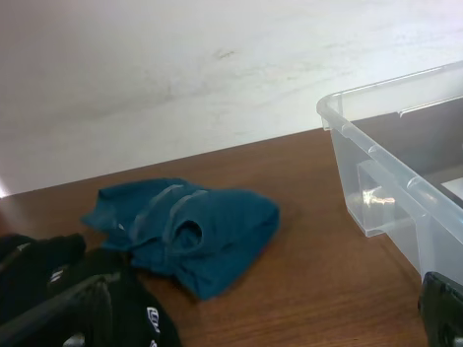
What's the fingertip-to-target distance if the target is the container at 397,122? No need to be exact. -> That's about 0.33 metres.
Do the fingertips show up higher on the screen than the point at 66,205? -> No.
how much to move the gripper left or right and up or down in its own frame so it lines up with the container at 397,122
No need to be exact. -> You'd move 0.15 metres right and 0.03 metres down.
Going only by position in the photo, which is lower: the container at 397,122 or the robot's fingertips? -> The robot's fingertips are lower in the photo.
